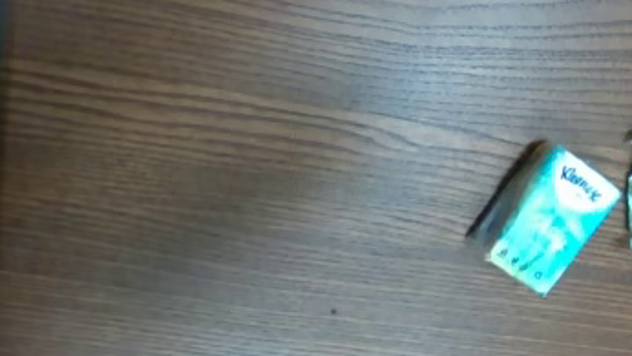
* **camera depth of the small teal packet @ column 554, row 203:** 0.324m
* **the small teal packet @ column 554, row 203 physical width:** 0.073m
